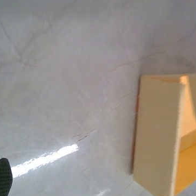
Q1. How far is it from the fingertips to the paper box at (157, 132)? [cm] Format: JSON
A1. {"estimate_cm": 9.3}

